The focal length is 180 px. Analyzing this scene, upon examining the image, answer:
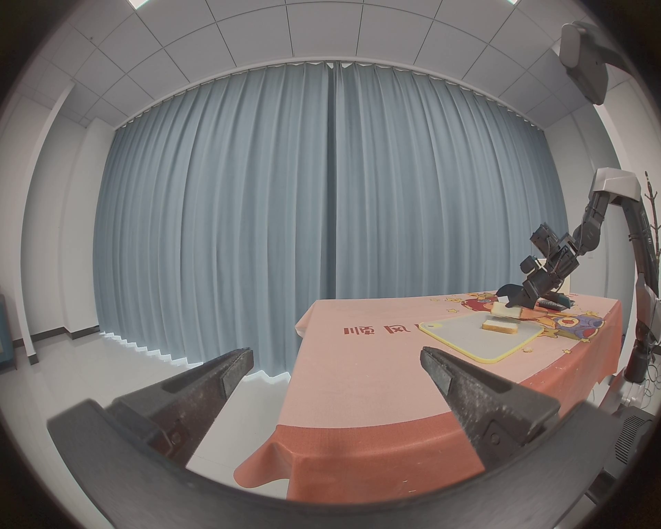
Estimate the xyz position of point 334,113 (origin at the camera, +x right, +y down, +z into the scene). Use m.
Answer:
(0.024, -1.207, 1.176)

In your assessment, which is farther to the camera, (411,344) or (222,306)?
(222,306)

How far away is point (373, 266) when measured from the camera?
47.98 inches

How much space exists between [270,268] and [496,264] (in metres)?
1.875

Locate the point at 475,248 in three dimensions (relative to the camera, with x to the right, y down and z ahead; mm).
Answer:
(1178, -129, 1225)

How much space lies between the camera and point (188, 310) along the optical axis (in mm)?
1204

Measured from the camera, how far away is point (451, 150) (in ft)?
3.948

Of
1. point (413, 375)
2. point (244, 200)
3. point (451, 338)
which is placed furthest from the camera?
point (244, 200)

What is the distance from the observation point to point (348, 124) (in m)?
1.184

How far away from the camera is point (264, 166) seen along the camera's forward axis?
1172 mm

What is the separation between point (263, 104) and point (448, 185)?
1.683 metres

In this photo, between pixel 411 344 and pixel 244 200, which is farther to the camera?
pixel 244 200

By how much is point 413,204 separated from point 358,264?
0.605 meters

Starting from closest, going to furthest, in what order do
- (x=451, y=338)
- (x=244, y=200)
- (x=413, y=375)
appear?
(x=413, y=375)
(x=451, y=338)
(x=244, y=200)

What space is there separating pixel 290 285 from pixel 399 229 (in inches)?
33.38

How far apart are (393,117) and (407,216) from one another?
2.899 feet

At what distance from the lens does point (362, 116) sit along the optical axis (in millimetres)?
1158

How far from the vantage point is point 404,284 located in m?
1.216

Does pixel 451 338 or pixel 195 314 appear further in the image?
pixel 195 314

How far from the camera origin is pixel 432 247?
1209mm

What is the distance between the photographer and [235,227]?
3.882 feet

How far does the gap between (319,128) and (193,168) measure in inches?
43.03

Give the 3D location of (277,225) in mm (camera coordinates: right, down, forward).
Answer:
(-363, -266, 1191)
